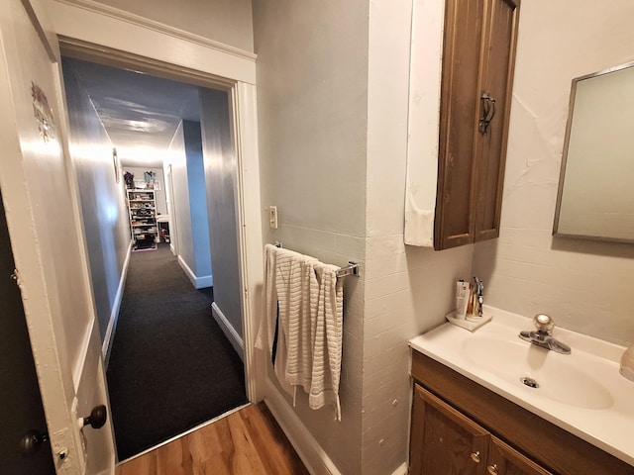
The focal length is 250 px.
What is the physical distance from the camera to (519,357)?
1049mm

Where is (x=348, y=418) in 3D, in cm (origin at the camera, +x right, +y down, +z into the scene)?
(13, 75, 105)

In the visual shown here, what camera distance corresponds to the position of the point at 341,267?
957mm

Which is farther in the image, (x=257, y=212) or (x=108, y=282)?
(x=108, y=282)

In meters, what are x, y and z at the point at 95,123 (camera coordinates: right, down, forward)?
(-2.58, -1.34, 2.97)

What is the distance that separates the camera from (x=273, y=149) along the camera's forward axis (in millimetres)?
1312

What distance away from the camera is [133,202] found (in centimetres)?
753

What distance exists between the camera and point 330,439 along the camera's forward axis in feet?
3.87

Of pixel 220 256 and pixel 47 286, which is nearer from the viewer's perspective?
pixel 47 286

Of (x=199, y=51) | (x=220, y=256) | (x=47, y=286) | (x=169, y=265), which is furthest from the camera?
(x=169, y=265)

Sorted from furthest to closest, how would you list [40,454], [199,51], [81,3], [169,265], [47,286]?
1. [169,265]
2. [199,51]
3. [81,3]
4. [40,454]
5. [47,286]

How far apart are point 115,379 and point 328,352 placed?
1.95m

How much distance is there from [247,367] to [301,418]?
519mm

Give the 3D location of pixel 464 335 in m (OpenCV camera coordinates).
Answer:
(0.65, 0.43, 1.12)

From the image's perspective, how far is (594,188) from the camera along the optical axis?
3.08 ft

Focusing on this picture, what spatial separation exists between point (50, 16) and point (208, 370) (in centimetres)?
217

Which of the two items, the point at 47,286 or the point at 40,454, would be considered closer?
the point at 47,286

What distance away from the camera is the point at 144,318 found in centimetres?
292

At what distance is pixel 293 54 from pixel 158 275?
4626mm

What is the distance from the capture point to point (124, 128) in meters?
3.85

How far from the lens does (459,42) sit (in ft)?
2.63

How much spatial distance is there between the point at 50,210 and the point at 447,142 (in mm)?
1132

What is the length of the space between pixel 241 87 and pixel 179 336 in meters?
2.33
